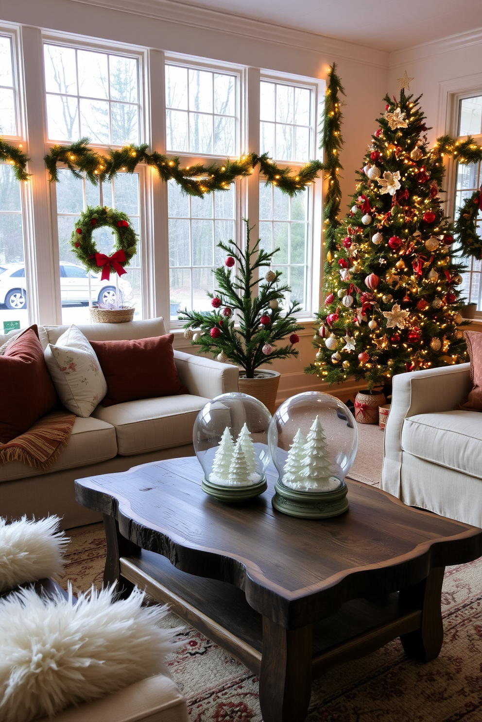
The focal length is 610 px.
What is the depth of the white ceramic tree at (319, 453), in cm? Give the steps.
Edges: (315, 418), (337, 486)
Real span ~ 21.6 cm
Span in the image = sqrt((337 - 315)**2 + (486 - 418)**2) = 71 px
Distance from the camera = focal length * real span / span in the image = 610 * 21.6 / 71 = 185.6 cm
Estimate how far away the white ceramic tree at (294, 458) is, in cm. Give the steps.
Edges: (299, 428), (293, 489)
Real span ~ 18.5 cm
Span in the image = sqrt((299 - 293)**2 + (489 - 428)**2) = 61 px
Distance from the camera = focal length * real span / span in the image = 610 * 18.5 / 61 = 185.0 cm
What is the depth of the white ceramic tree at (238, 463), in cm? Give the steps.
Edges: (239, 441), (239, 484)
Real span ~ 13.8 cm
Span in the image = 484 - 441 = 43 px
Distance from the camera = focal length * real span / span in the image = 610 * 13.8 / 43 = 195.8 cm
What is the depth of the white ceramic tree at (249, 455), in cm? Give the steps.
Edges: (241, 428), (255, 481)
Real span ~ 17.6 cm
Span in the image = sqrt((255 - 241)**2 + (481 - 428)**2) = 55 px
Distance from the camera = focal length * real span / span in the image = 610 * 17.6 / 55 = 195.2 cm
